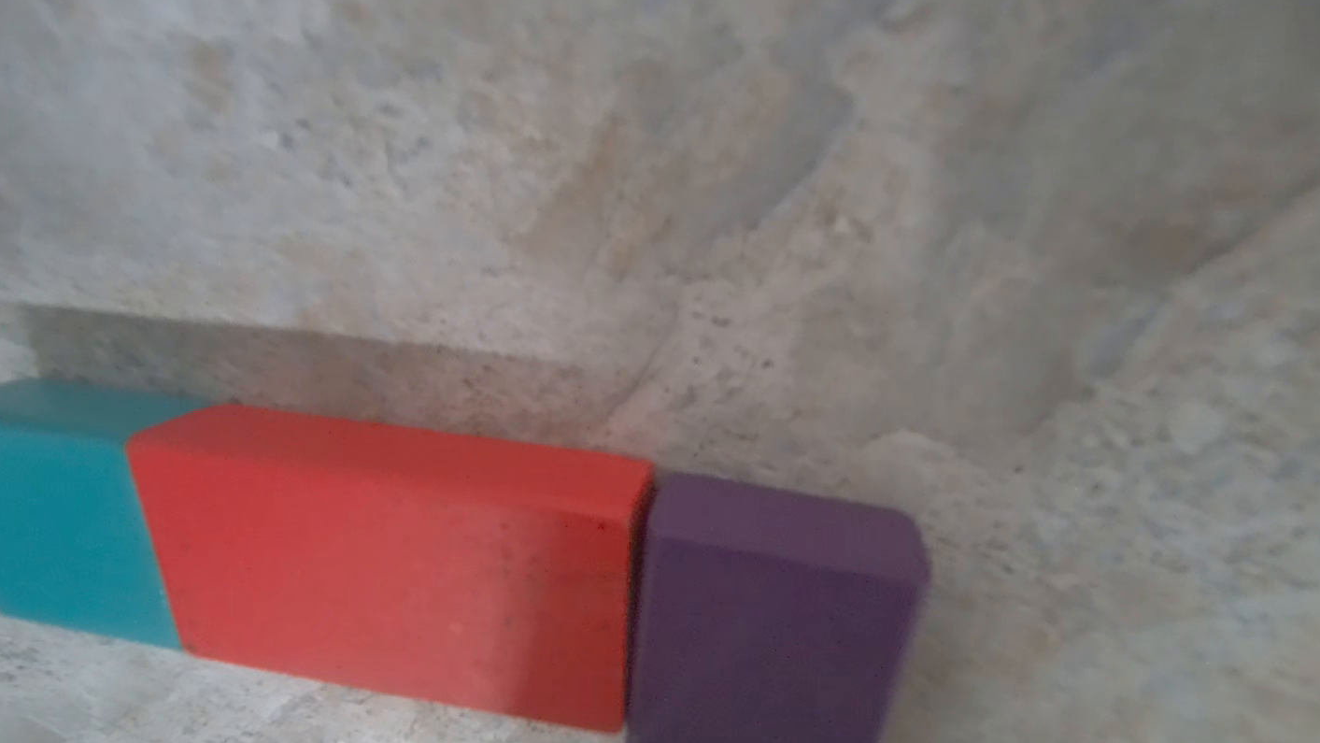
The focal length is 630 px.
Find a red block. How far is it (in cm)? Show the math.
Pixel: (393, 560)
Endpoints: (361, 687), (396, 426)
Apparent size = sqrt((396 - 361)^2 + (687 - 426)^2) = 263 px
Actual size: about 3.2 cm
Depth = focal length * actual size / apparent size = 630 * 3.2 / 263 = 7.7 cm
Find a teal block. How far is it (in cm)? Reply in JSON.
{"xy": [25, 443], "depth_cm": 7.6}
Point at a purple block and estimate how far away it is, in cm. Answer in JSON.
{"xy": [723, 653], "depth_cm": 7.0}
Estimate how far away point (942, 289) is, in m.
0.068
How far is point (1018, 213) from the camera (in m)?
0.065
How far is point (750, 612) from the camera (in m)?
0.068
